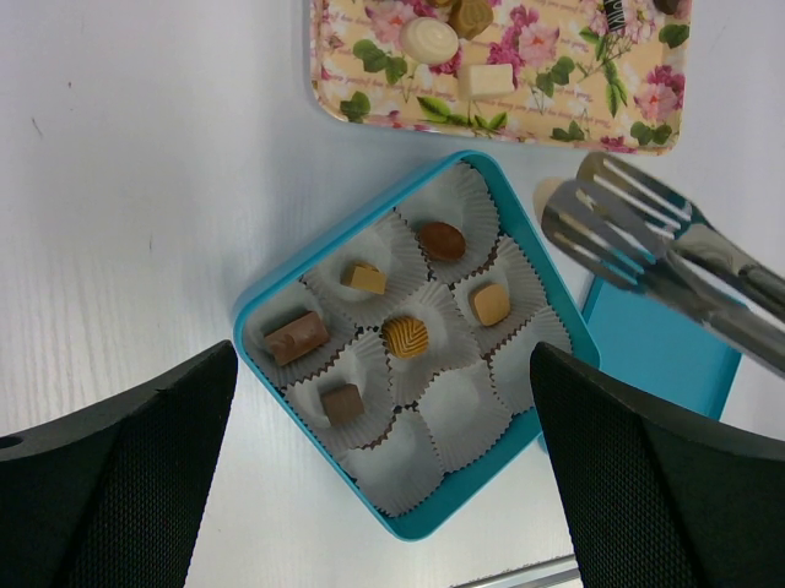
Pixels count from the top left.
**Question:** How big is the sideways gap from the hand to the brown chocolate seen at (296, 339), and which way (cm)? Just the number. Use signs: + is right.
**Answer:** -5.5

**Question:** What's the horizontal offset of the floral tray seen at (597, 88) from the tool tip in this view (cm)? Just the number. Use signs: + is right.
**Answer:** +16.1

